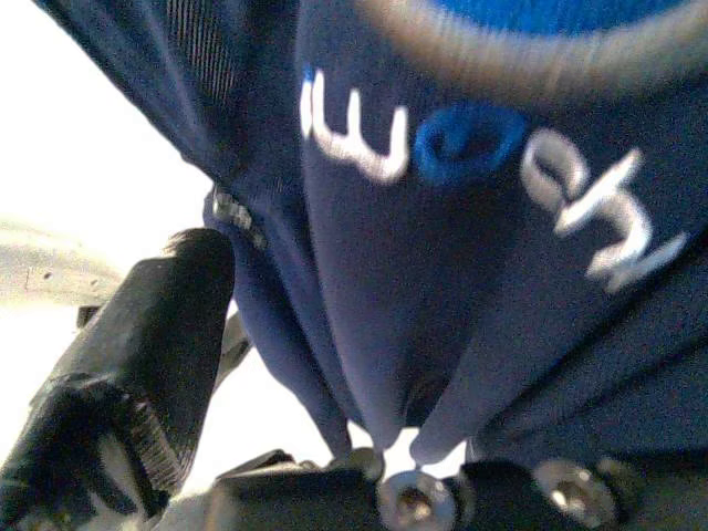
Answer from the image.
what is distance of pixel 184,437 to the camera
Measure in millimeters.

64 millimeters

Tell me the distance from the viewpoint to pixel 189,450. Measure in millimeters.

65 millimeters

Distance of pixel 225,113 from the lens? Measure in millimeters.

83 millimeters

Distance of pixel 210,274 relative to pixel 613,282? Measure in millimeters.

66 millimeters

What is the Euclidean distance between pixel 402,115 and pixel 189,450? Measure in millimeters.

59 millimeters

